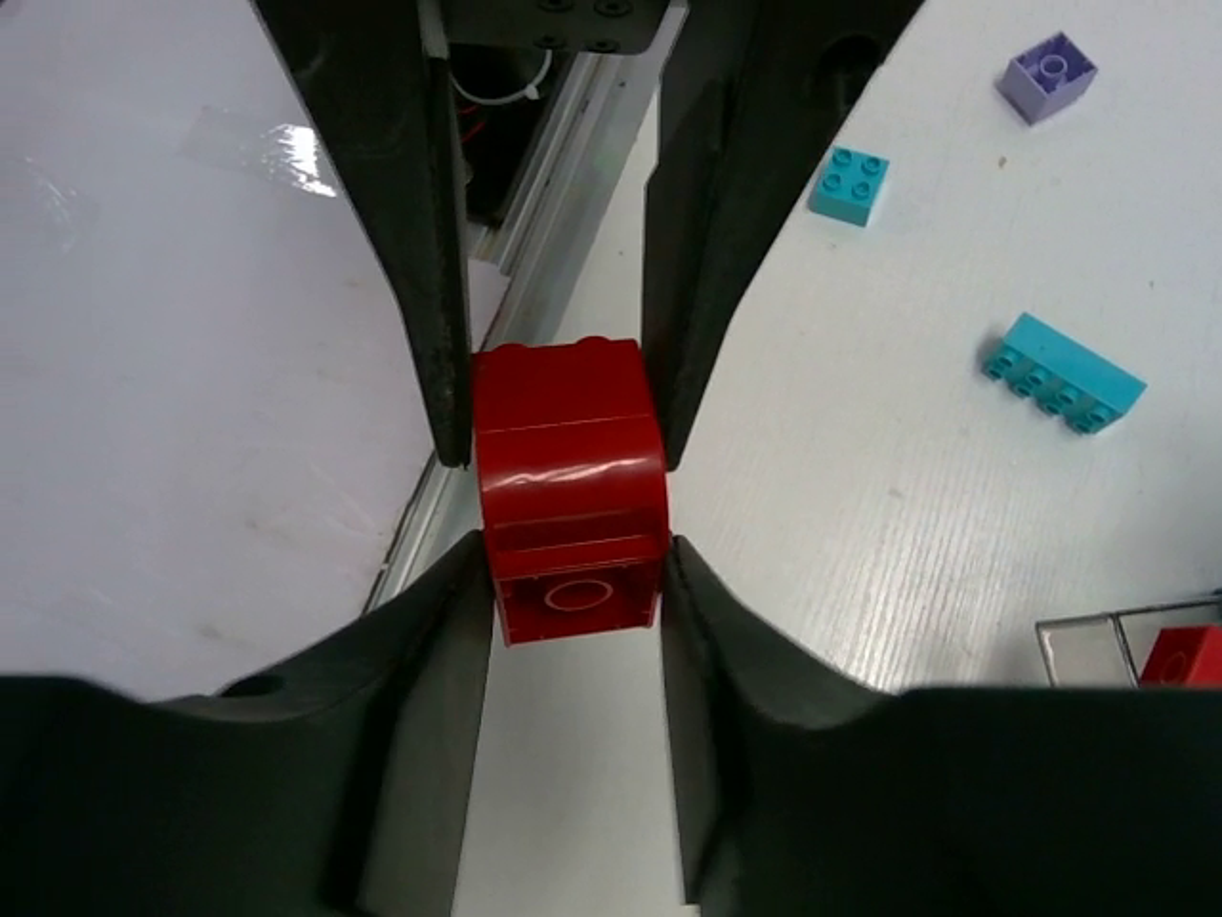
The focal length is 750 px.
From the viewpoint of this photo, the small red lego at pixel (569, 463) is 128 mm away.
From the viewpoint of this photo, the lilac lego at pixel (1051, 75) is 396 mm away.
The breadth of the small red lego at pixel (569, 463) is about 31 mm.
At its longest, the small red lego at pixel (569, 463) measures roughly 59 mm.
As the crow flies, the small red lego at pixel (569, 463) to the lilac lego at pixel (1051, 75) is 417 mm.
